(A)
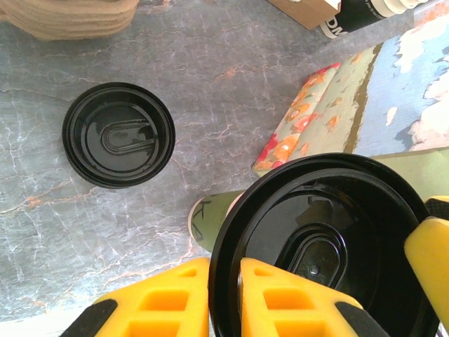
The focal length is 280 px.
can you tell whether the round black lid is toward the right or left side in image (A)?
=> left
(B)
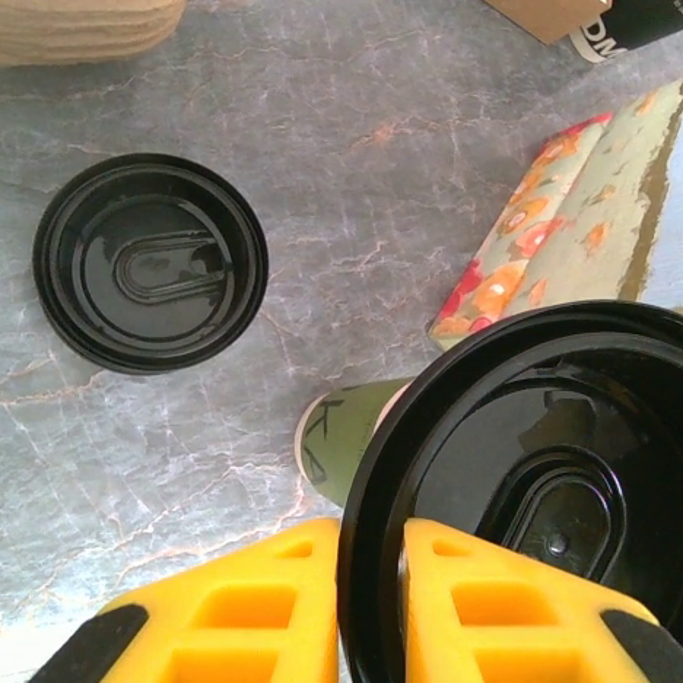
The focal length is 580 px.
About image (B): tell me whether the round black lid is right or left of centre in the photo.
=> left
